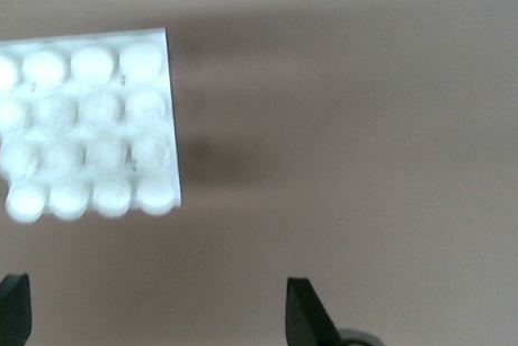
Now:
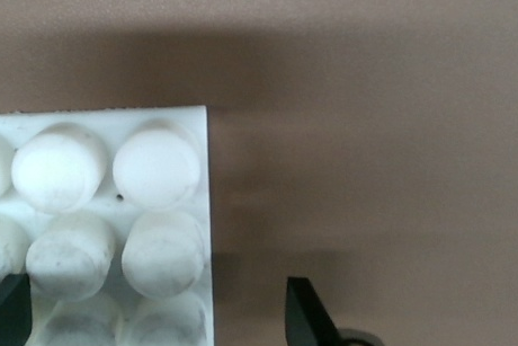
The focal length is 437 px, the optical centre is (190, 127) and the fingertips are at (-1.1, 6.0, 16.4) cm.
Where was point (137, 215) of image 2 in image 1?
[132, 87]
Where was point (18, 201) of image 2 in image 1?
[73, 81]
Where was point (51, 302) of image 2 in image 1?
[91, 134]
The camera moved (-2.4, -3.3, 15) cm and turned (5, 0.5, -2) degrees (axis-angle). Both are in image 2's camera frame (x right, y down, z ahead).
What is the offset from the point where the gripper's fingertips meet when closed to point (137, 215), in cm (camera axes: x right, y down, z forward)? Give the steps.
Match in image 1: (132, 87)
Lens distortion: small
With the camera's turn undone = (132, 87) rotated by (-5, -0.5, 2) degrees = (129, 123)
Disparity in y = 123 − 215 = -92 px
Pixels from centre = 123 − 127 = -4 px
Depth = (focal length × move down − pixels from centre × move ahead) / disparity = (437 × (-3.3) − (-4) × 15) / (-92) = (-1442.1 − (-60)) / (-92) = -1382.1 / (-92) = 15.0 cm
Right of the camera = (x − centre x) × depth / focal length = (137 − 190) × 15.0 / 437 = -1.8 cm
Down from the camera = (y − centre y) × depth / focal length = (215 − 127) × 15.0 / 437 = 3.0 cm
From the fingertips = (right, down, depth) − fingertips = (-1.8, 3.0, 15.0) − (-1.1, 6.0, 16.4) = (-0.7, -3.0, -1.4) cm
Between the fingers? no
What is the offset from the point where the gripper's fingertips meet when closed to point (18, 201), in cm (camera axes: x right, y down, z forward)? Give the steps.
Match in image 1: (73, 81)
Lens distortion: small
With the camera's turn undone = (73, 81) rotated by (-5, -0.5, 2) degrees = (71, 115)
Disparity in y = 115 − 201 = -86 px
Pixels from centre = 115 − 127 = -12 px
Depth = (focal length × move down − pixels from centre × move ahead) / disparity = (437 × (-3.3) − (-12) × 15) / (-86) = (-1442.1 − (-180)) / (-86) = -1262.1 / (-86) = 14.7 cm
Right of the camera = (x − centre x) × depth / focal length = (18 − 190) × 14.7 / 437 = -5.8 cm
Down from the camera = (y − centre y) × depth / focal length = (201 − 127) × 14.7 / 437 = 2.5 cm
From the fingertips = (right, down, depth) − fingertips = (-5.8, 2.5, 14.7) − (-1.1, 6.0, 16.4) = (-4.7, -3.5, -1.7) cm
Between the fingers? no
